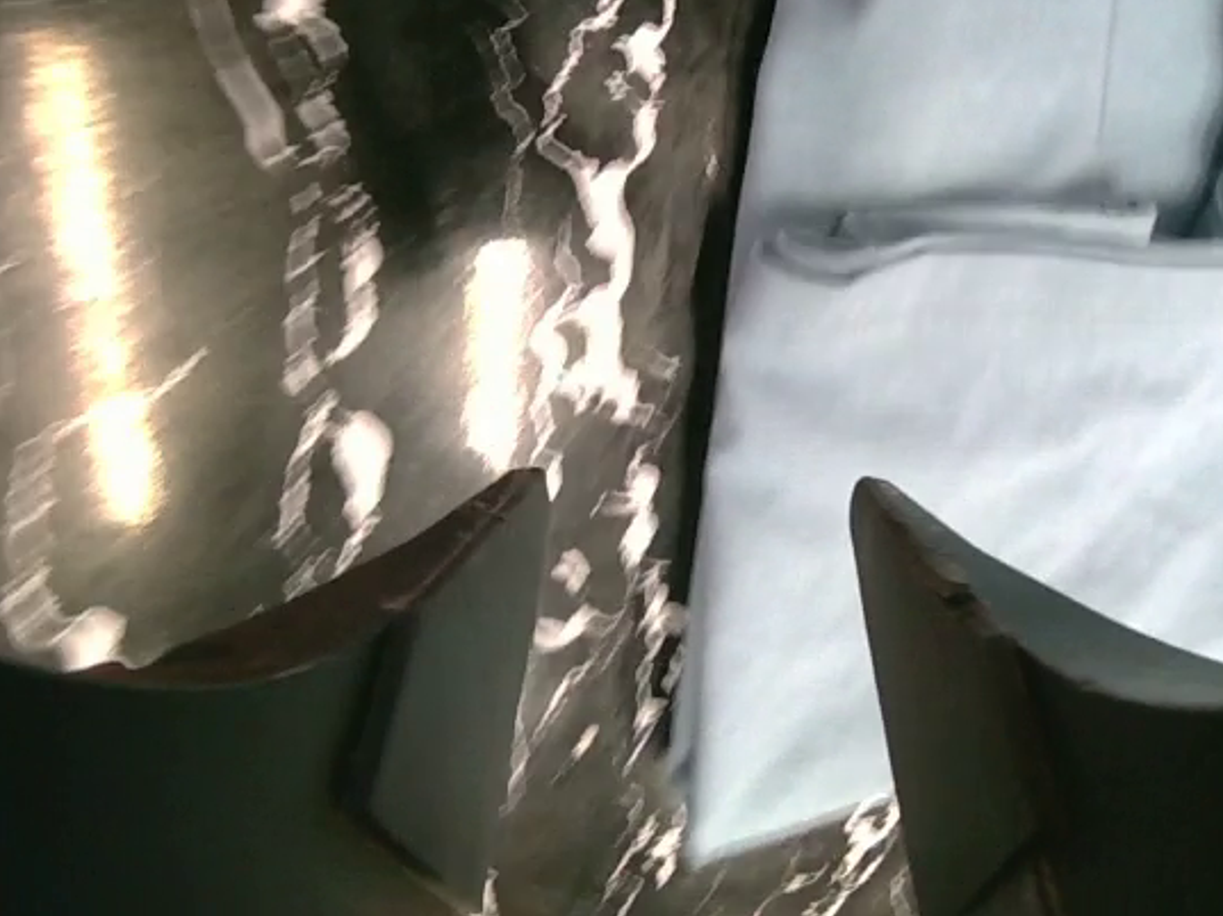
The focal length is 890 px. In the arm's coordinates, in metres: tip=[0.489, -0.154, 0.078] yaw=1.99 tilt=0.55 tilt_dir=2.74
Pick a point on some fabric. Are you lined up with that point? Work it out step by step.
Fabric: at (1114, 333)
Spot straight below the gripper: (581, 333)
Offset right in the image: about 0.132 m
Offset up in the image: about -0.008 m
Image right, in the arm's axes = (cos(yaw), sin(yaw)) = (cos(1.99), sin(1.99)) = (-0.407, 0.913)
Image up, in the arm's axes = (-sin(yaw), cos(yaw)) = (-0.913, -0.407)
Move = offset right * image right + offset up * image up = 0.132 * (-0.407, 0.913) + (-0.008) * (-0.913, -0.407) = (-0.046, 0.124) m
Goal = tip + move = (0.489, -0.154) + (-0.046, 0.124) = (0.443, -0.030) m
Length of the move = sqrt((-0.046)^2 + 0.124^2) = 0.132 m
Lined up (within 0.02 m)? 0.132 >= 0.02, so no
